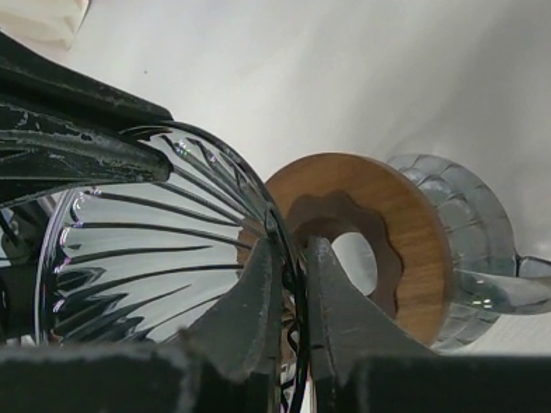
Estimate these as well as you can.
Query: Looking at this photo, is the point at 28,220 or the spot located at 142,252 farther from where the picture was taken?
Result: the point at 28,220
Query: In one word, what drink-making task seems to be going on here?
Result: Coffee
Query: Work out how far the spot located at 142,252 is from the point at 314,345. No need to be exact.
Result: 121 mm
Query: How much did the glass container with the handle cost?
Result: Can't tell from the photo.
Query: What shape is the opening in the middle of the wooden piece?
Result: The opening looks round.
